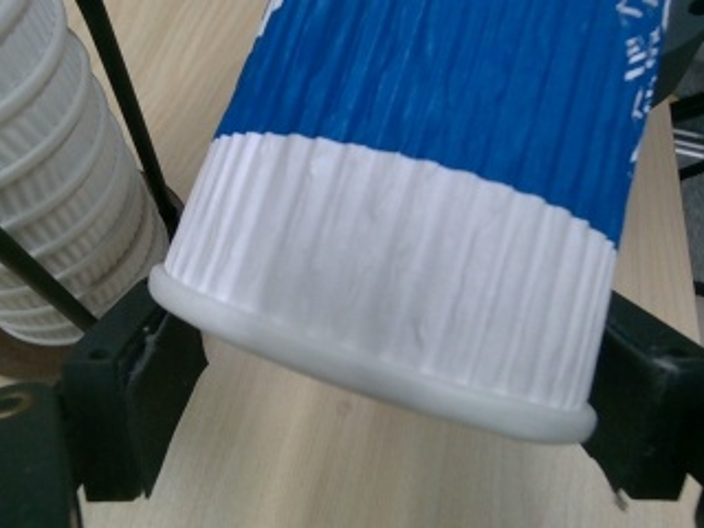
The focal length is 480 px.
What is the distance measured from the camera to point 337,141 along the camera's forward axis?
0.059 metres

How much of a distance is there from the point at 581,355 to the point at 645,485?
2.6 cm

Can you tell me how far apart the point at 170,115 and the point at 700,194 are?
1331 mm

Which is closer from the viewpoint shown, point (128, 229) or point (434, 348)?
point (434, 348)

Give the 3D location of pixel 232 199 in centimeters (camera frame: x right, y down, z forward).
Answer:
(-1.6, -0.8, 6.1)

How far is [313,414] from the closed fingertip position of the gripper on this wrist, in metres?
0.096

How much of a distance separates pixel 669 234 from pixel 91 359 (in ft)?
0.933

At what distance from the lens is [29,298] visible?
14.8 cm

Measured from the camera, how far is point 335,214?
5.8 centimetres

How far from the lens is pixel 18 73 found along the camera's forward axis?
0.101 meters

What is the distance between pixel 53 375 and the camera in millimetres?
176

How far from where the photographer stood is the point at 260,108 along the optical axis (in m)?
0.063

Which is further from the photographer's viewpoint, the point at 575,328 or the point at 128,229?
the point at 128,229

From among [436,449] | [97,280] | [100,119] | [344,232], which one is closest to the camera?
[344,232]

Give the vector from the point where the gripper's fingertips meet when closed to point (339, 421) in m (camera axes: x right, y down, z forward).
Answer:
(-0.006, 0.056, 0.078)

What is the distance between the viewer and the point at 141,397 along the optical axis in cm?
6.8

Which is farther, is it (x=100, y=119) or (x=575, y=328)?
(x=100, y=119)

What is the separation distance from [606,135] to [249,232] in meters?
0.047

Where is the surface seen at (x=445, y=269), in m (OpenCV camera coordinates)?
(0.011, 0.001, 0.058)

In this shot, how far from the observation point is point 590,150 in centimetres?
6.3

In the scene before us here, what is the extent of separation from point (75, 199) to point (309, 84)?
0.104 m

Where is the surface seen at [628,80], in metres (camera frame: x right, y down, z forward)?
(0.036, -0.024, 0.065)

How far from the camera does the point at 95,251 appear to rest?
15.1cm

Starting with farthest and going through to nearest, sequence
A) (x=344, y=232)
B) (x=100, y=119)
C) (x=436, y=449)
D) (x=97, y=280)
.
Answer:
(x=436, y=449), (x=97, y=280), (x=100, y=119), (x=344, y=232)

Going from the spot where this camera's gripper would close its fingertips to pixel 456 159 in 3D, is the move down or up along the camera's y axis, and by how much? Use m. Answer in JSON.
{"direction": "up", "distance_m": 0.020}

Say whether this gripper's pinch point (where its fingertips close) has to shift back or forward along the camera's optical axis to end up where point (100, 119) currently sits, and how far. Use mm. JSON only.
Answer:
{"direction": "forward", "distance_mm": 24}

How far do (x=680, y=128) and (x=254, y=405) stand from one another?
1.434m
